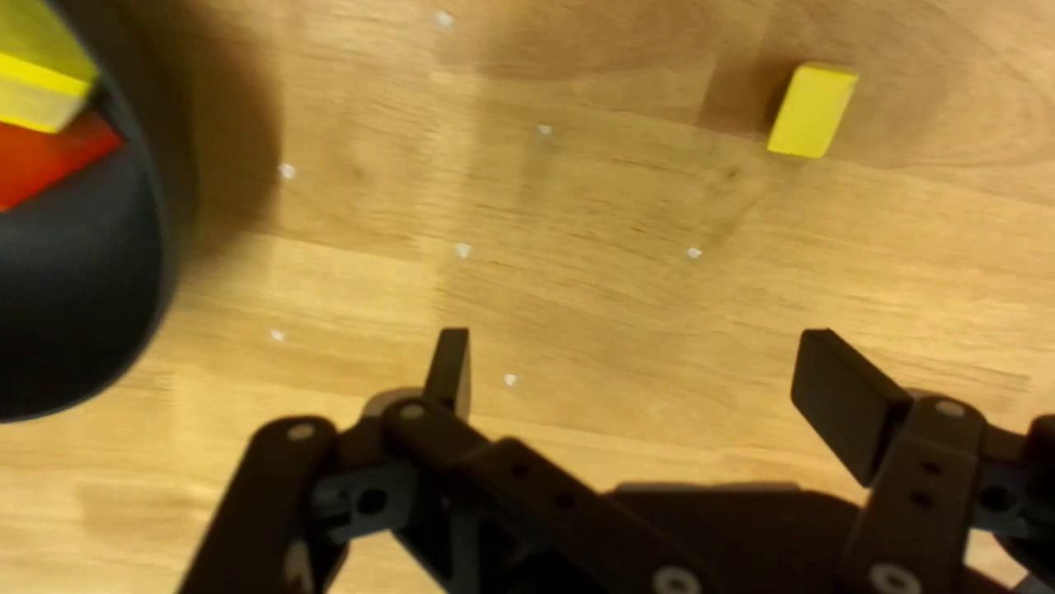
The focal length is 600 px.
What's the grasp width for the lone yellow block, in cm?
=> About 2.3 cm, judging by the image.
Can you tell me which is farther away, the lone yellow block or the table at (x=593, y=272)?
=> The table, I'd say.
